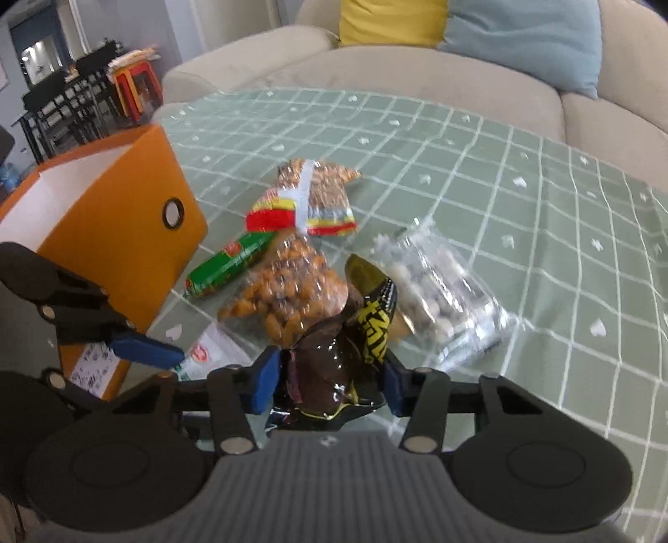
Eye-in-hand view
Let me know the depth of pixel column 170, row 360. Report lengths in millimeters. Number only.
174

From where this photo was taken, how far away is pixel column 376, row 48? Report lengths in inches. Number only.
27.0

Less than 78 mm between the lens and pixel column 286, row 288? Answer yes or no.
no

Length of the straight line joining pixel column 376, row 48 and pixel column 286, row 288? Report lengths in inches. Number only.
32.9

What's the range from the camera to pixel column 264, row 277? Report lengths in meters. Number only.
0.201

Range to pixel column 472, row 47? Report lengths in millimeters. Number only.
559

